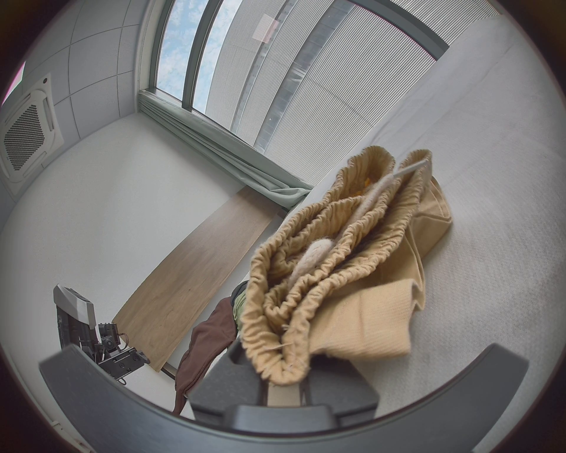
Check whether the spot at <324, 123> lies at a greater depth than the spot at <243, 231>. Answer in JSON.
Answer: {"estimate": false}
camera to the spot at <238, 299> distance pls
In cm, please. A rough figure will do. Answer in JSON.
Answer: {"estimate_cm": 41}
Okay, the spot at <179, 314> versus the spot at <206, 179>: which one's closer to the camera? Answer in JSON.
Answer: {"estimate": "spot at <179, 314>"}
